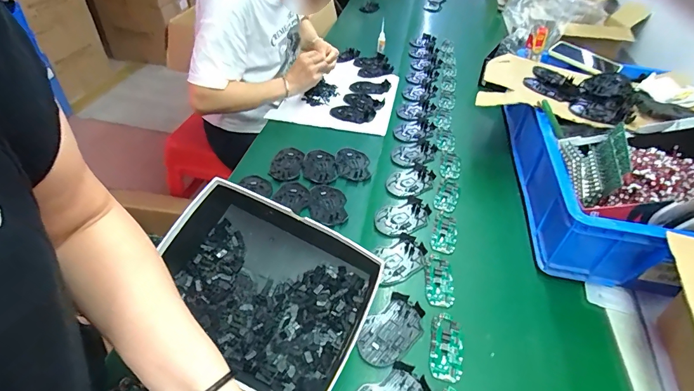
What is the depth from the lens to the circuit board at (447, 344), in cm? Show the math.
Opposite edges: (448, 314), (444, 381)
Physical size across the line of sight ≈ 9.7 cm
Size in pixels = sqrt((448 - 444)^2 + (381 - 314)^2) = 67 px
Focal length ≈ 380 px
Depth = focal length * physical size / size in pixels = 380 * 9.7 / 67 = 55.0 cm
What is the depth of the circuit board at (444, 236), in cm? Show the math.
Opposite edges: (449, 216), (441, 253)
Physical size across the line of sight ≈ 7.2 cm
Size in pixels = sqrt((449 - 441)^2 + (253 - 216)^2) = 38 px
Depth = focal length * physical size / size in pixels = 380 * 7.2 / 38 = 72.0 cm
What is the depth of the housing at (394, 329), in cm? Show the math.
Opposite edges: (416, 302), (366, 362)
Physical size across the line of sight ≈ 11.7 cm
Size in pixels = sqrt((416 - 366)^2 + (362 - 302)^2) = 78 px
Depth = focal length * physical size / size in pixels = 380 * 11.7 / 78 = 57.0 cm
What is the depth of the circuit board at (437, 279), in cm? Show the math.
Opposite edges: (438, 258), (440, 307)
Physical size across the line of sight ≈ 8.3 cm
Size in pixels = sqrt((440 - 438)^2 + (307 - 258)^2) = 49 px
Depth = focal length * physical size / size in pixels = 380 * 8.3 / 49 = 64.4 cm
